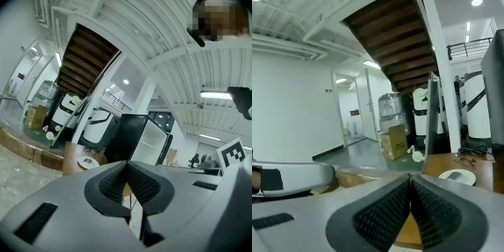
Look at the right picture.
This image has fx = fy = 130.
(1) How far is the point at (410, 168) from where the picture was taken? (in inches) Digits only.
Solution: 82.7
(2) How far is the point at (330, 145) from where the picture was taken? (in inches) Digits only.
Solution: 166.5
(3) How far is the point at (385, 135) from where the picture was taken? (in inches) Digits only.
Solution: 105.6
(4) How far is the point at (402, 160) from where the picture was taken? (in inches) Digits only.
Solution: 99.9
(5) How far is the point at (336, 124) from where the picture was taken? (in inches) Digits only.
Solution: 175.5
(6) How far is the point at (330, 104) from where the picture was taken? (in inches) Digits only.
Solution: 169.4
